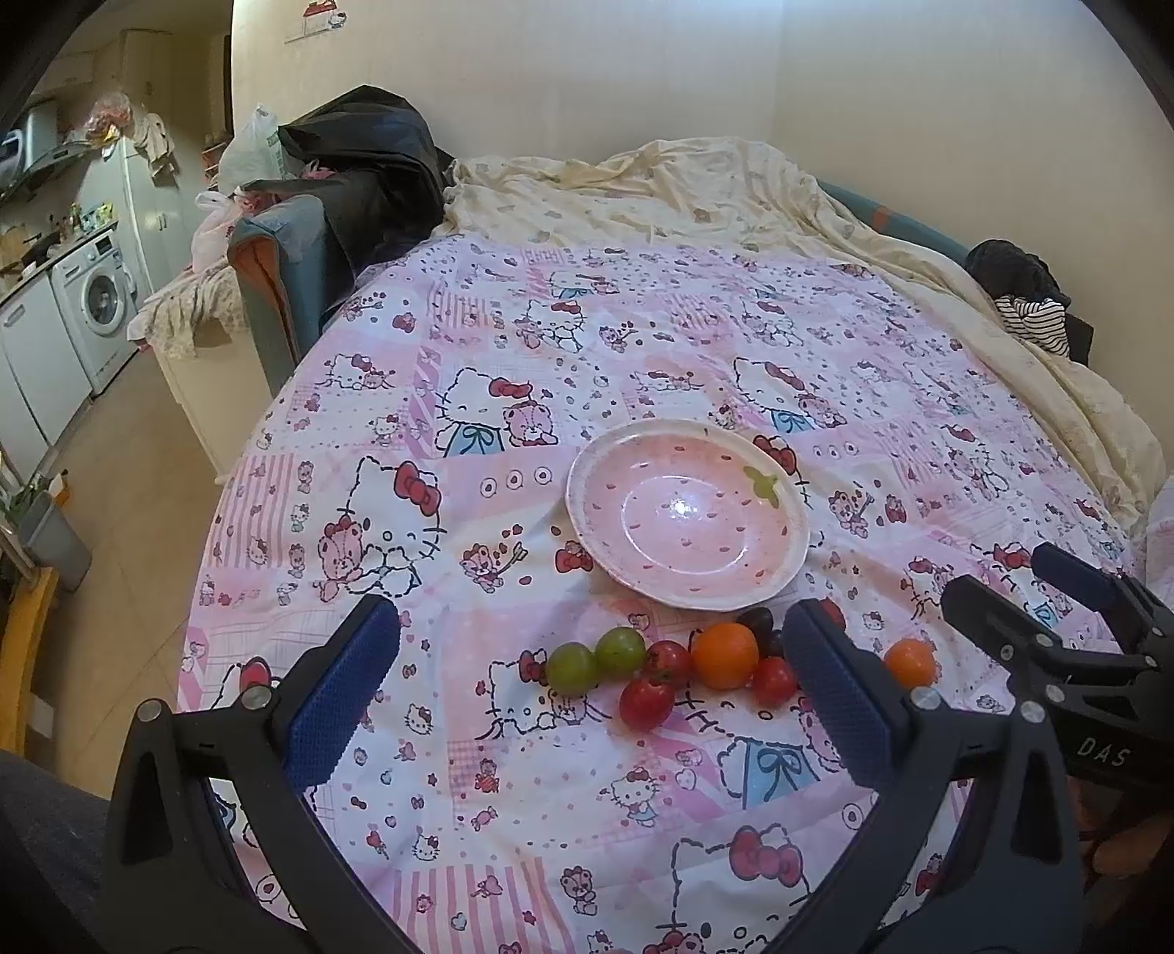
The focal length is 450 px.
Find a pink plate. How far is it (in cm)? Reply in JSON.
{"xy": [679, 508], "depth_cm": 37.2}
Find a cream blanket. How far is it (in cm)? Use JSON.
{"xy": [687, 190], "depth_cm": 118.6}
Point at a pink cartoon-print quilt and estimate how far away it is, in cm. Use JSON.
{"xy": [499, 813], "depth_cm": 18.4}
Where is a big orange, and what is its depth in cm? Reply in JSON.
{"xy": [723, 650], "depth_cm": 24.9}
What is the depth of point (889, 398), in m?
0.490
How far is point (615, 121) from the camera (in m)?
1.253
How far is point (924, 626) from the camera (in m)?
0.270
